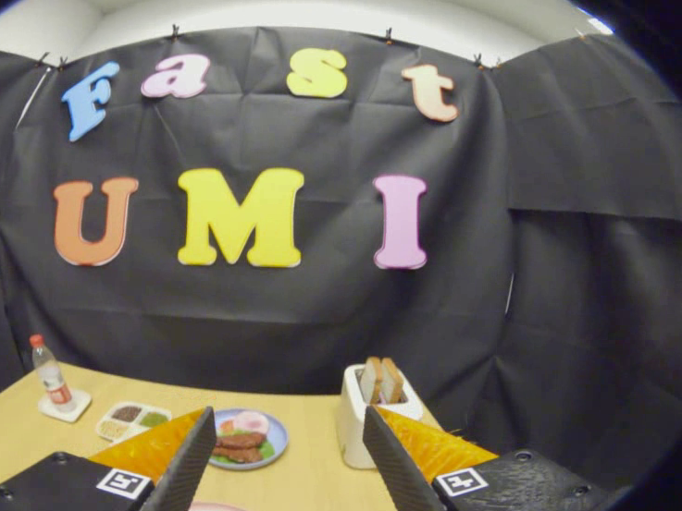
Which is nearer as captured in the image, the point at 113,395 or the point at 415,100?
the point at 113,395

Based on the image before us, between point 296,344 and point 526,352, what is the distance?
692mm

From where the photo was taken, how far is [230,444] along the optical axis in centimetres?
41.1

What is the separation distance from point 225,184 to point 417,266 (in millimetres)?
587

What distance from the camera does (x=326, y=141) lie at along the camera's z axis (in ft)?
2.510

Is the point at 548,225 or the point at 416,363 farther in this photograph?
the point at 416,363

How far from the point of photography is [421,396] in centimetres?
85.5

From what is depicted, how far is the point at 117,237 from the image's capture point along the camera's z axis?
655 millimetres

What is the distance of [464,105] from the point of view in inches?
32.00

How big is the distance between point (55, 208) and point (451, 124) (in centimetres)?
128.0

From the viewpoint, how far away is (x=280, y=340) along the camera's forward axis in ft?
2.523

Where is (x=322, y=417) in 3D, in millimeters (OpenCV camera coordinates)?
(-30, 426, 594)

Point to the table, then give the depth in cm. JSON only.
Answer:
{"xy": [308, 496], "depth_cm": 33.2}

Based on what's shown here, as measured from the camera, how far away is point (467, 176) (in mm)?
842

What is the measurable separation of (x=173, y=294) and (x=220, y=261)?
0.558 ft

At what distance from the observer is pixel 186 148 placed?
26.74 inches

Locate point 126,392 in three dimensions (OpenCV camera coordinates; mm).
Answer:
(-533, 391, 529)
